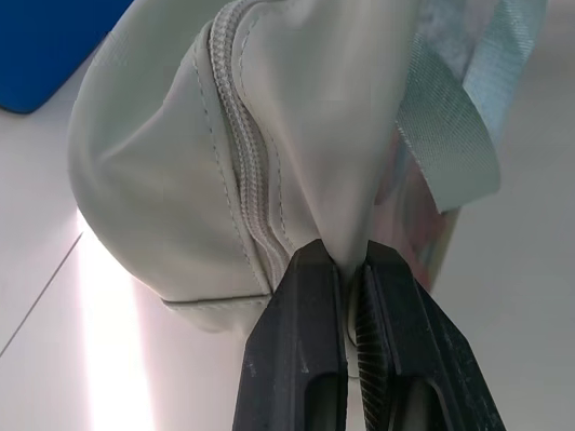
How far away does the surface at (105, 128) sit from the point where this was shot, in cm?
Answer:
Approx. 11.4 cm
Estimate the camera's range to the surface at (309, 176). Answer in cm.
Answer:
Approx. 8.4 cm
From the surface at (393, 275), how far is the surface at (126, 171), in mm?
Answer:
Approx. 74 mm
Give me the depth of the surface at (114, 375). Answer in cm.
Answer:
Approx. 23.4 cm
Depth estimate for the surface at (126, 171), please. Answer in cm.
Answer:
Approx. 11.2 cm
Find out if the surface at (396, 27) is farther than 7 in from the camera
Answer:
No
